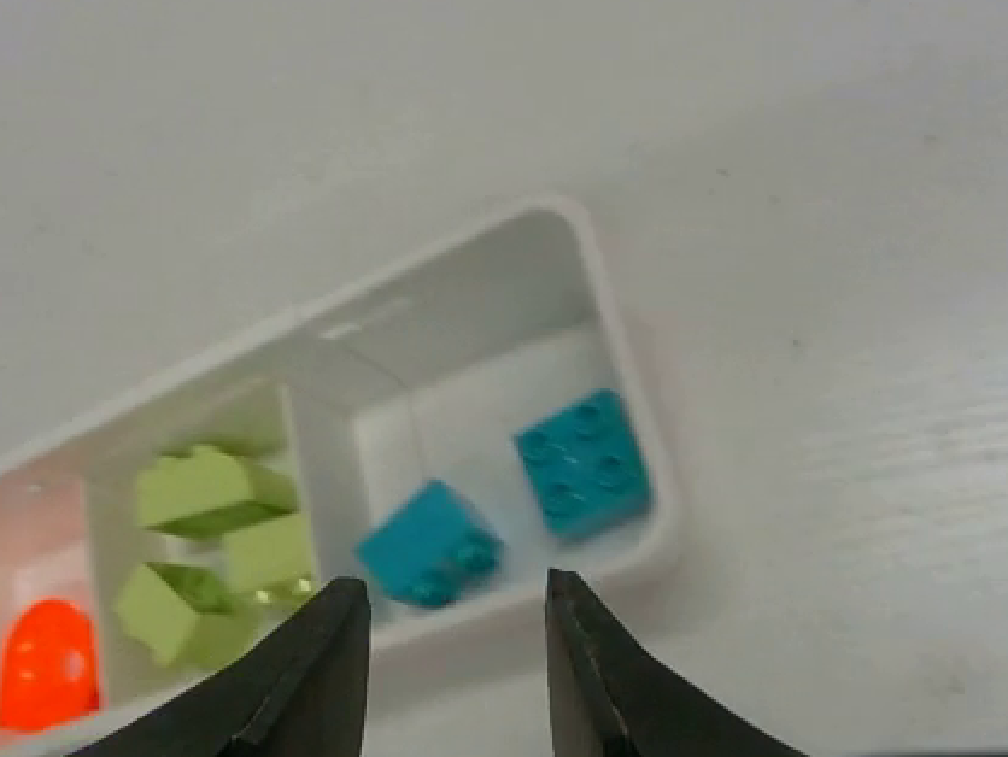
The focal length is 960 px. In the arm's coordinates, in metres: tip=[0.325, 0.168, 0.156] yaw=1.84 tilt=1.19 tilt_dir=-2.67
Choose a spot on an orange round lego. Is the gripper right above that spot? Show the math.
Orange round lego: pixel (47, 688)
Where the gripper would land: (689, 654)
Gap right in the image ≈ -0.221 m
Gap up in the image ≈ -0.004 m
Image right, in the arm's axes = (cos(yaw), sin(yaw)) = (cos(1.84), sin(1.84)) = (-0.266, 0.964)
Image up, in the arm's axes = (-sin(yaw), cos(yaw)) = (-0.964, -0.266)
Move = gap right × image right + gap up × image up = -0.221 × (-0.266, 0.964) + (-0.004) × (-0.964, -0.266) = (0.063, -0.212) m
New position = tip + move = (0.325, 0.168) + (0.063, -0.212) = (0.388, -0.044) m
Length of the move = √(0.063² + (-0.212)²) = 0.221 m
Lined up (within 0.02 m)? 0.221 ≥ 0.02, so no
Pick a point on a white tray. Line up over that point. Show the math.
White tray: pixel (401, 382)
Where the gripper would land: (689, 654)
Gap right in the image ≈ -0.083 m
Gap up in the image ≈ 0.088 m
Image right, in the arm's axes = (cos(yaw), sin(yaw)) = (cos(1.84), sin(1.84)) = (-0.266, 0.964)
Image up, in the arm's axes = (-sin(yaw), cos(yaw)) = (-0.964, -0.266)
Move = gap right × image right + gap up × image up = -0.083 × (-0.266, 0.964) + 0.088 × (-0.964, -0.266) = (-0.063, -0.103) m
New position = tip + move = (0.325, 0.168) + (-0.063, -0.103) = (0.262, 0.065) m
Length of the move = √((-0.063)² + (-0.103)²) = 0.121 m
Lined up to begin with (within 0.02 m)? 0.121 ≥ 0.02, so no
